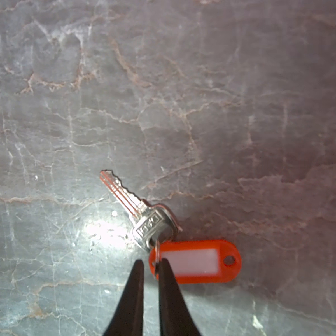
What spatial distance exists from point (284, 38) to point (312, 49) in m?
0.013

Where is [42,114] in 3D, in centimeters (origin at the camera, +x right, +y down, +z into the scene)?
(-7.5, -3.0, 10.4)

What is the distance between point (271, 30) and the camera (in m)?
0.092

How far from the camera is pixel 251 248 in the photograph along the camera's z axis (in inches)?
4.13

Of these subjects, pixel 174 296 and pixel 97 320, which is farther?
pixel 97 320

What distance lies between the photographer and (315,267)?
10.4cm

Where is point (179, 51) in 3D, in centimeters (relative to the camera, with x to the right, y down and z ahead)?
(0.5, -5.5, 9.6)

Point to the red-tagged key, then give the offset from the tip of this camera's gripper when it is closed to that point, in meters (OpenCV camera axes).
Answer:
(149, 225), offset (0.000, -0.018, 0.012)

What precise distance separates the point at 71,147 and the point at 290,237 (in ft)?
0.413

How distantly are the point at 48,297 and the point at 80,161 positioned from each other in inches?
3.52

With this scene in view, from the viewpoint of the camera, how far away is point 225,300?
109mm

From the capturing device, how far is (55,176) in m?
0.108

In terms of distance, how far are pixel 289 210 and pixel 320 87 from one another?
5.6cm

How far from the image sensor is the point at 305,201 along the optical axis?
10.0 cm

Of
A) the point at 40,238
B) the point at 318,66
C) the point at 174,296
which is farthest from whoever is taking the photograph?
the point at 40,238

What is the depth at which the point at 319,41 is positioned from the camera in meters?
0.091

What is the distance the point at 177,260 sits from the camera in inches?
4.09

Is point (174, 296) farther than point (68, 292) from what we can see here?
No
